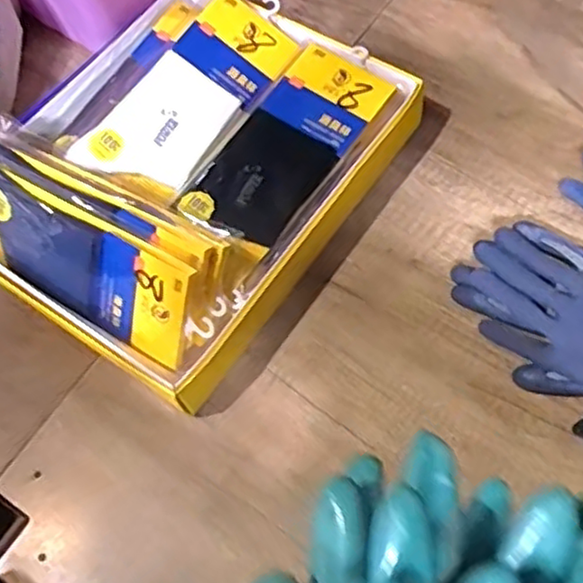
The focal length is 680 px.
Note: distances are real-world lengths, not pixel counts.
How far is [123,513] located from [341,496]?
0.309 metres

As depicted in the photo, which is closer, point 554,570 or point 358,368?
point 554,570

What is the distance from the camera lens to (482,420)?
1.716 ft

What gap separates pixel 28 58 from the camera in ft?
2.268

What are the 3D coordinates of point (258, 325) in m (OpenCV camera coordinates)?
(-0.027, 0.028, 0.565)

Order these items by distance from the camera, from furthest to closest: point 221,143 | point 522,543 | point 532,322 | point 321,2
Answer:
point 321,2, point 221,143, point 532,322, point 522,543

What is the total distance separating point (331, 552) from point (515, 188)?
44.9 centimetres

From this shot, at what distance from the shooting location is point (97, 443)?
0.533 metres

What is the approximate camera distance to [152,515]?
51.4 centimetres

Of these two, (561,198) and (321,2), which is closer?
(561,198)

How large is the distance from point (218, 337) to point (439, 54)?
37.5 cm

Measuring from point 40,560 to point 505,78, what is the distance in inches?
22.74

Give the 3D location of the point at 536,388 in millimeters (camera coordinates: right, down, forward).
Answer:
(185, 73, 512)

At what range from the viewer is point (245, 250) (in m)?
0.535

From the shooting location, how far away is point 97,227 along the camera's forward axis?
52.9cm

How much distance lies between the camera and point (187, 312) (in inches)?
20.03

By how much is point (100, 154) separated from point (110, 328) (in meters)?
0.149

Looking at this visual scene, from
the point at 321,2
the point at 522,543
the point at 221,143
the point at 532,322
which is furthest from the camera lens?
the point at 321,2

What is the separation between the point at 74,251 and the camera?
0.546 m

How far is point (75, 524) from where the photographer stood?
0.512m

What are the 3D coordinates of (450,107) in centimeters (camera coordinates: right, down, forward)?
(15.4, -17.7, 65.4)

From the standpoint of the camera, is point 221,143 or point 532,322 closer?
point 532,322

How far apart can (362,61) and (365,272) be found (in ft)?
0.636
